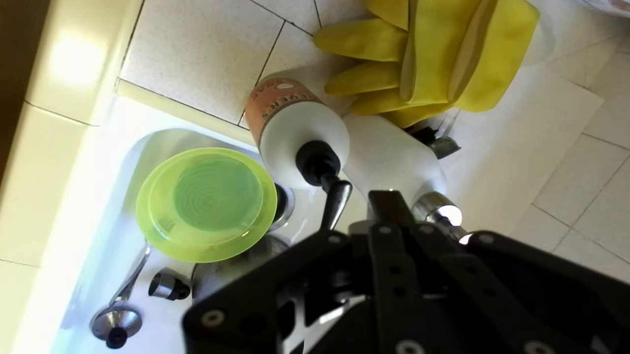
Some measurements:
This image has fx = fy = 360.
real distance the point at (598, 35) to the yellow-green dish near (206, 203): 0.552 m
distance the point at (240, 154) to the point at (494, 142): 0.331 m
the point at (147, 171) → the point at (68, 198) length: 0.161 m
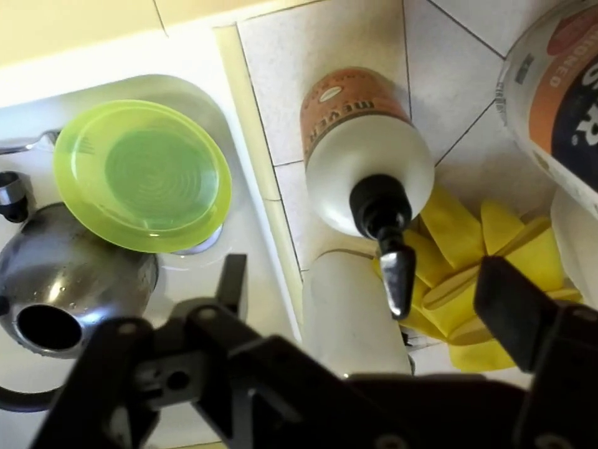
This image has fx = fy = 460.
real distance the yellow-green bowl near (78, 149) to the steel kettle near (78, 275): 0.151 m
distance the point at (322, 188) to the point at (4, 98): 0.267 m
the point at (546, 161) → the point at (169, 35) length: 0.252 m
